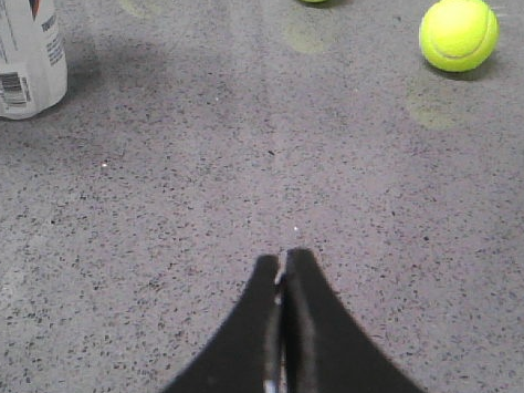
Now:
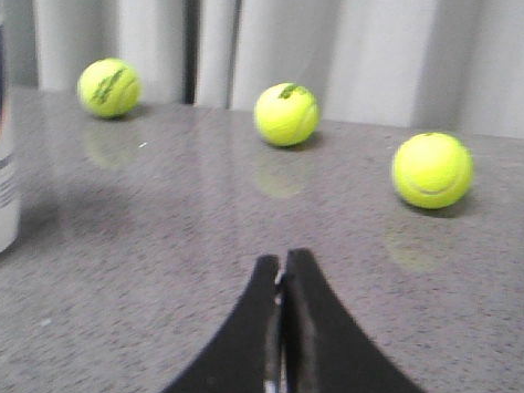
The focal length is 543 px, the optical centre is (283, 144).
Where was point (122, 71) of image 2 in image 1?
out of view
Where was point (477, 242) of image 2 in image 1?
[493, 106]
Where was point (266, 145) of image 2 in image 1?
[295, 1]
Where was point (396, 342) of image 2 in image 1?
[406, 195]
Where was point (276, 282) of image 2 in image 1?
on the gripper
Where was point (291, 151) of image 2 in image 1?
[319, 7]
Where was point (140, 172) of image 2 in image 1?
[174, 27]
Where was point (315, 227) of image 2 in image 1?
[341, 88]
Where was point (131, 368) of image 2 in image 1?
[180, 206]
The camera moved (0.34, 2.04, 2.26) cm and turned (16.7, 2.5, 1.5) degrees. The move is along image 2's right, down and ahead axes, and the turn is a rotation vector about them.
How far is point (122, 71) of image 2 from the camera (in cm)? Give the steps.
In image 1: out of view, so can't triangulate
Estimated depth ≈ 62.5 cm
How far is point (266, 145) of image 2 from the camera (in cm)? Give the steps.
In image 1: (295, 1)
Lens distortion: small
Without the rotation = (295, 1) rotated by (-16.7, -2.5, -1.5) degrees = (270, 163)
Shift in y = 163 − 145 = 18 px
Pixels from centre = 163 − 144 = 19 px
Depth = (focal length × move down − pixels from centre × move ahead) ÷ shift = (543 × 2.04 − 19 × 2.26) ÷ 18 = (1107.72 − 42.94) ÷ 18 = 1064.78 ÷ 18 = 59.2 cm
